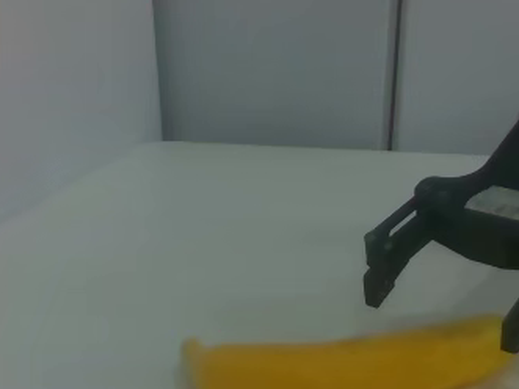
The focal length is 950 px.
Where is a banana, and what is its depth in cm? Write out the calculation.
Pixel: (416, 364)
Edge pixels: (192, 382), (513, 357)
Size in the image = sqrt((513 - 192)^2 + (382 - 357)^2) = 322 px
Actual size: about 17.0 cm
Distance from the camera = focal length * actual size / size in the image = 950 * 17.0 / 322 = 50.2 cm
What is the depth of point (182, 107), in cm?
103.6
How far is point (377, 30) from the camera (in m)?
0.923
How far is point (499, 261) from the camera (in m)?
0.496
